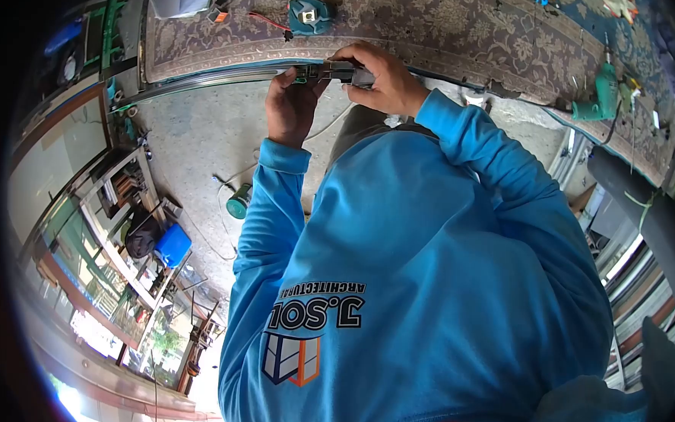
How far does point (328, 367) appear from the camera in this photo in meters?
0.143

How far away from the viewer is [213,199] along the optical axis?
68.89 inches

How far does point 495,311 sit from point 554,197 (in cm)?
19.4

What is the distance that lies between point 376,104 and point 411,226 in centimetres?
16.4

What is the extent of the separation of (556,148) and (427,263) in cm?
155.7

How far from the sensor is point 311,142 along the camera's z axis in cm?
131.2

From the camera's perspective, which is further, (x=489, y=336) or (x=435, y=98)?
(x=435, y=98)

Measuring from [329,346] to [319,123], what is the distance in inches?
48.60

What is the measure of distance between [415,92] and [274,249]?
0.950 feet

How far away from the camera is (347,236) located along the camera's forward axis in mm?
243

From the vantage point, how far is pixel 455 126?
0.258 meters

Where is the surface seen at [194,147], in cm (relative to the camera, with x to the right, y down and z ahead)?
(-109.3, -46.6, 148.7)

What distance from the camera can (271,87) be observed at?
10.08 inches

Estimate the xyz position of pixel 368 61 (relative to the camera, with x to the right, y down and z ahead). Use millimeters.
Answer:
(32, -184, 245)

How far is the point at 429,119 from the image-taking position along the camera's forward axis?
0.273 m

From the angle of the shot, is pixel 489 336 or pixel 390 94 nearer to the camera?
pixel 489 336

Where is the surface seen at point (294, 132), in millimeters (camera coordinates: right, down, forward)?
(-63, -109, 314)

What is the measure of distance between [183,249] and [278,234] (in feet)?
7.648

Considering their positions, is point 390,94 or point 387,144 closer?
point 390,94

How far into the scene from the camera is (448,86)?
0.957 meters

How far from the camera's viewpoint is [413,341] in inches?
5.52
